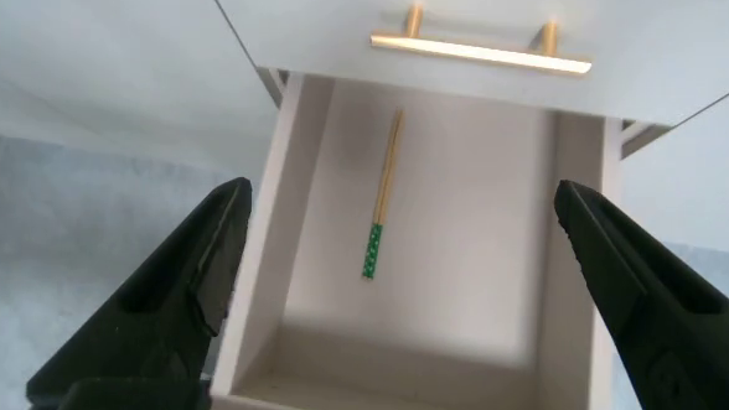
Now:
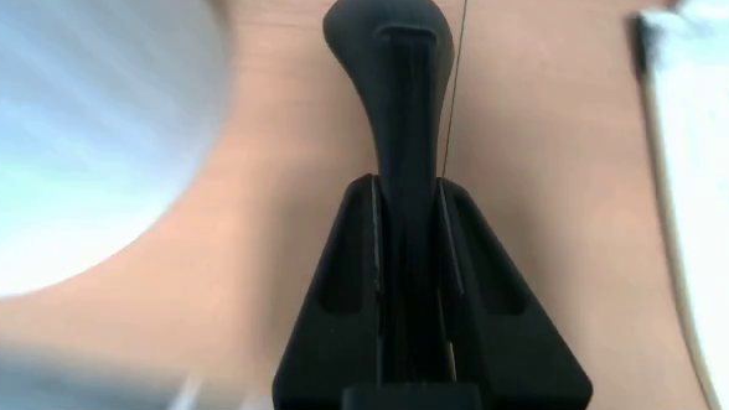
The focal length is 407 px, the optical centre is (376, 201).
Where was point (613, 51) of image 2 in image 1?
out of view
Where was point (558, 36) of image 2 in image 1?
out of view
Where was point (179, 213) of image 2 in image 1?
out of view
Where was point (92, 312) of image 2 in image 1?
out of view
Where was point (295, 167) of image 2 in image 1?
out of view
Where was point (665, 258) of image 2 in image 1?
out of view
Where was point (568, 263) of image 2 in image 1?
out of view
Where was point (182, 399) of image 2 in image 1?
out of view
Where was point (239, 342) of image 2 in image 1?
out of view
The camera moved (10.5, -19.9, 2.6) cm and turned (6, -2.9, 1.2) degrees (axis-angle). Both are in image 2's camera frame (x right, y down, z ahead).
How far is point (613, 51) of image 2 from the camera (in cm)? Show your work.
Same point in image 1: out of view, so can't triangulate
Depth ≈ 19.8 cm
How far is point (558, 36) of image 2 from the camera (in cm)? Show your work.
Same point in image 1: out of view, so can't triangulate
Depth ≈ 20.5 cm
